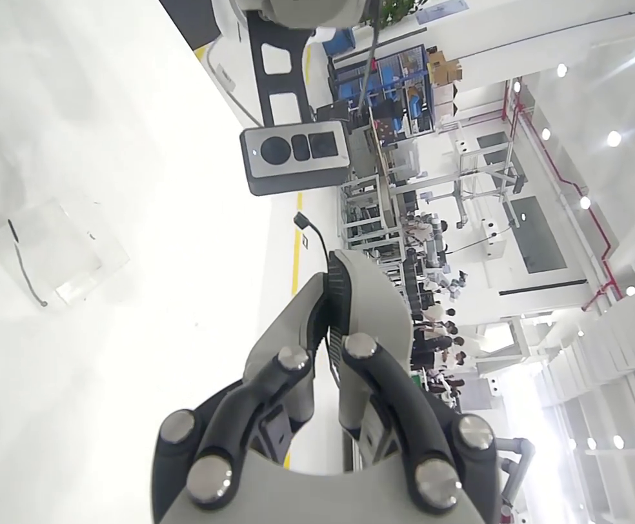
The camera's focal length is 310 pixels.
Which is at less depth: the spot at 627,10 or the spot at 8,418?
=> The spot at 8,418
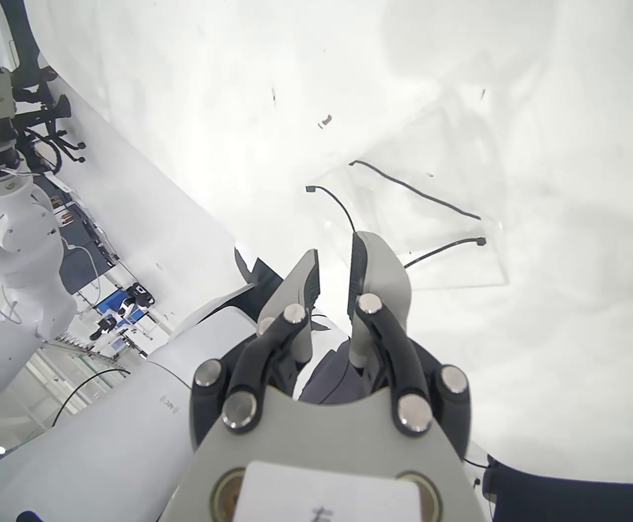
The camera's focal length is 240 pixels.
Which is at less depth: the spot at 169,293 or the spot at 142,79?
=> The spot at 142,79
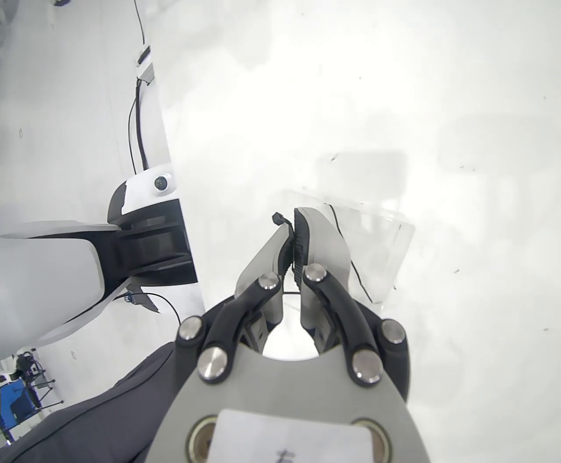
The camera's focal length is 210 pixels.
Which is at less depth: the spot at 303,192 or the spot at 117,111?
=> The spot at 303,192
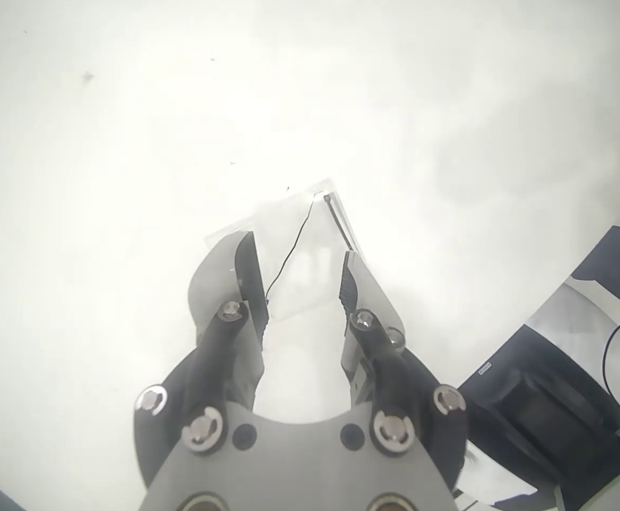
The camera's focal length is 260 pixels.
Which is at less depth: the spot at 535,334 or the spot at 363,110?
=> The spot at 363,110
